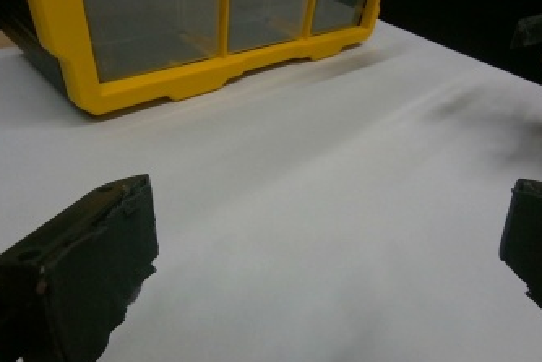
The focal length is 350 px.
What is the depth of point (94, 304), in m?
0.07
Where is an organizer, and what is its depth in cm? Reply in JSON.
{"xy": [132, 43], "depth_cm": 26.6}
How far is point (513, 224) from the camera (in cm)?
8.5
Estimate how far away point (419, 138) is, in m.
0.33
